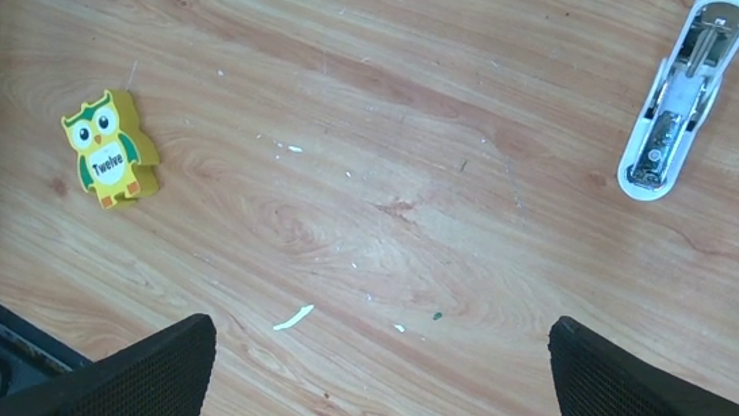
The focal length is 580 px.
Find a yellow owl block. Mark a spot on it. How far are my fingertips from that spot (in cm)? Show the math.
Where the fingertips would meet: pixel (380, 328), depth ≈ 14.9 cm
Yellow owl block: pixel (115, 149), depth ≈ 37.8 cm
Ahead = object depth - fingertip depth = 37.8 - 14.9 = 22.9 cm
Right of the fingertips ≈ -18.2 cm
Down from the fingertips ≈ -8.6 cm
Total distance = √(ahead² + right² + down²) = √(22.9² + (-18.2)² + (-8.6)²) = 30.5 cm
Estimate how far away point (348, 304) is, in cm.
36.0
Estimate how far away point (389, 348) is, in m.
0.35
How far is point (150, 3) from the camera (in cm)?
37.4
